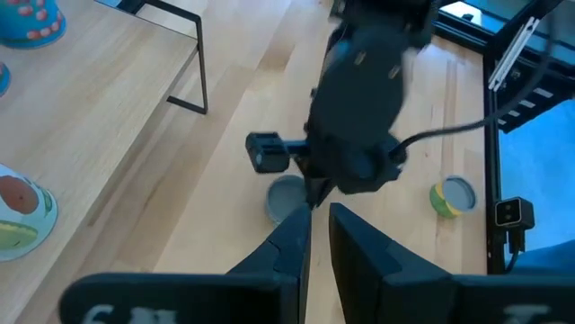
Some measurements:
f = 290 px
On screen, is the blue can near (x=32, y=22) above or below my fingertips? Above.
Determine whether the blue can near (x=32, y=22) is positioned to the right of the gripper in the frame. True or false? False.
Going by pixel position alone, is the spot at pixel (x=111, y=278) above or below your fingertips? Below.
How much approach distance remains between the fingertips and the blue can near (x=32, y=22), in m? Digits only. 0.208
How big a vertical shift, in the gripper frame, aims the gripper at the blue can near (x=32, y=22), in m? 0.090 up
